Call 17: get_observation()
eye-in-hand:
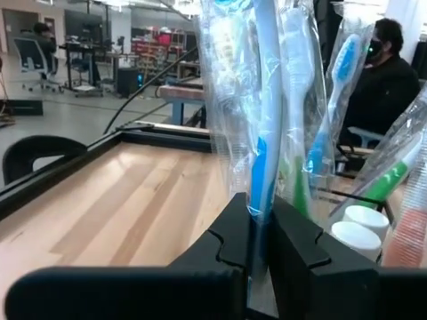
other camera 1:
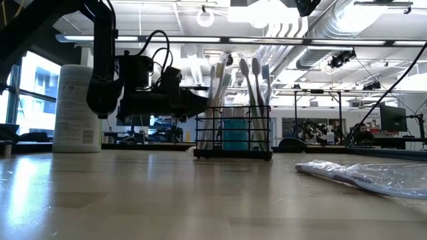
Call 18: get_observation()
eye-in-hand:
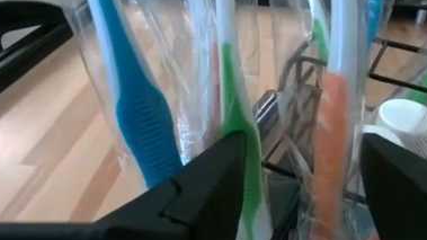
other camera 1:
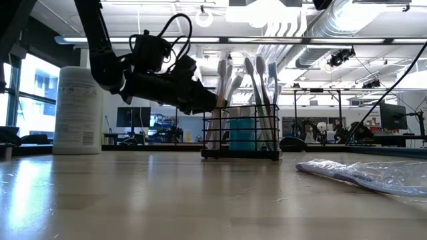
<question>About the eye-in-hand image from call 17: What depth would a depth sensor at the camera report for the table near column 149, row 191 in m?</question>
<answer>0.37</answer>
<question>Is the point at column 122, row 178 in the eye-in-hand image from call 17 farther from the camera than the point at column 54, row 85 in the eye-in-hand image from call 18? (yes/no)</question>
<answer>yes</answer>
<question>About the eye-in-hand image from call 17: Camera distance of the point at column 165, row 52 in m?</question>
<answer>4.49</answer>
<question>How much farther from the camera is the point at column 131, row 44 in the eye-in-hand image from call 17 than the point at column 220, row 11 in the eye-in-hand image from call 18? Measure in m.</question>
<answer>4.37</answer>
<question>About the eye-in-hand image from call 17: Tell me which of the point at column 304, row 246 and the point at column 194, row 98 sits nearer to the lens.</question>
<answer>point at column 304, row 246</answer>
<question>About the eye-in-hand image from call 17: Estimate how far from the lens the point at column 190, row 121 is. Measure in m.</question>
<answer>1.76</answer>
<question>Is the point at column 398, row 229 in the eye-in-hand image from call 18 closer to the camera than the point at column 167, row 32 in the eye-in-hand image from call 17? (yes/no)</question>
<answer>yes</answer>
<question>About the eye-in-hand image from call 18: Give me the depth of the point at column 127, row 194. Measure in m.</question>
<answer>0.23</answer>
